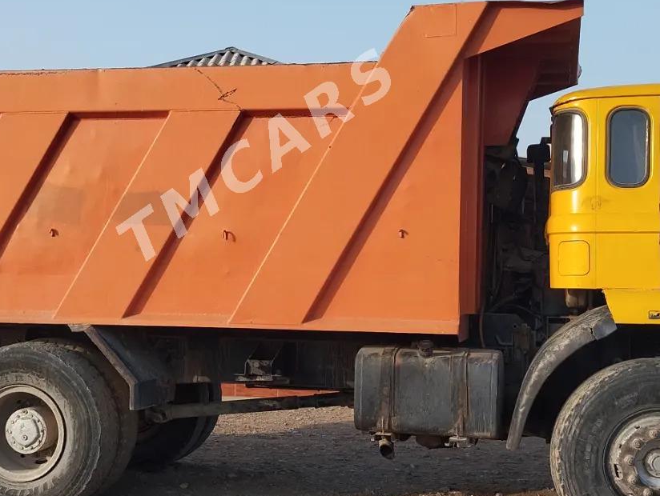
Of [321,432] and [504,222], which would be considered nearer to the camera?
[504,222]

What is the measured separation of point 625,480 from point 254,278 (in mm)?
2596

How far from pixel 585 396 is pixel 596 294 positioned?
0.78 meters

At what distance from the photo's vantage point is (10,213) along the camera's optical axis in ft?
22.4

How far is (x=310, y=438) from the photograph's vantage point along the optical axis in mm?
10159

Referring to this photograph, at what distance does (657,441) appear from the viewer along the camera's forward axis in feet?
19.4

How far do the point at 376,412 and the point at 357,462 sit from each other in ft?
8.48

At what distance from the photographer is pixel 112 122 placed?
6.78 meters

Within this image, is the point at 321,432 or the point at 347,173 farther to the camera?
the point at 321,432

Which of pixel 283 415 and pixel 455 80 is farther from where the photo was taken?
pixel 283 415

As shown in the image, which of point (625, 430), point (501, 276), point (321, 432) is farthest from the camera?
point (321, 432)

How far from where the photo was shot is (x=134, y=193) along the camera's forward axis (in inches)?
264

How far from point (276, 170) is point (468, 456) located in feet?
13.0

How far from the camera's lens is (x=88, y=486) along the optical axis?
665 centimetres

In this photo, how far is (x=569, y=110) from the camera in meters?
6.41

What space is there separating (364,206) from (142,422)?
2531 mm

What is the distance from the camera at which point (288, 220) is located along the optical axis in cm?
651

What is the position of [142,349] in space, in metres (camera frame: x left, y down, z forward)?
(1.31, 0.71, 6.96)

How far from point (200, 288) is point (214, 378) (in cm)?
84

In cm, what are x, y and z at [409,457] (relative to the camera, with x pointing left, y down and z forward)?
(-72, 191, 918)

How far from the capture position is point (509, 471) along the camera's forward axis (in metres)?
8.58

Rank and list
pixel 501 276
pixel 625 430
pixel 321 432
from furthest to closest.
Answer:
pixel 321 432 > pixel 501 276 > pixel 625 430

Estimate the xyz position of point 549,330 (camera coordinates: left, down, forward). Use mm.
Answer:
(-1500, 568, 6915)
